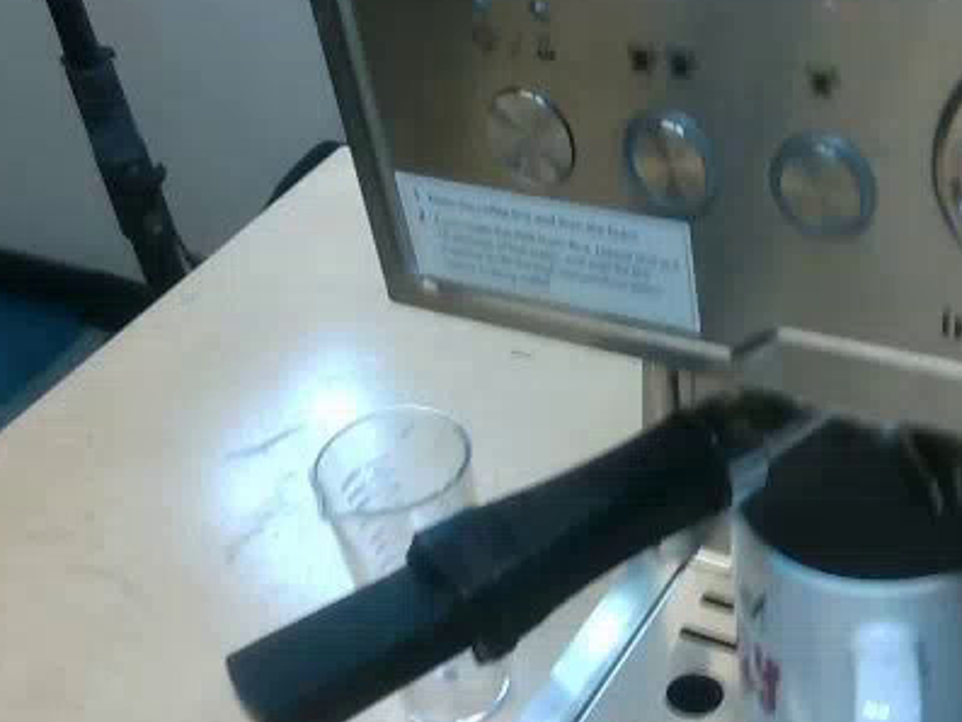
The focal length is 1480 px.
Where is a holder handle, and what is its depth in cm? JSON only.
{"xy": [471, 570], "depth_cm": 31.4}
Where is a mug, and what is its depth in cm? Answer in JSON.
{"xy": [878, 665], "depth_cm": 36.3}
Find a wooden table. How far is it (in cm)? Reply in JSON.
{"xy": [102, 691], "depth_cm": 57.9}
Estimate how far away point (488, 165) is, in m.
0.299
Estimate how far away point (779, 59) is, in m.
0.253
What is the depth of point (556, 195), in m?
0.296
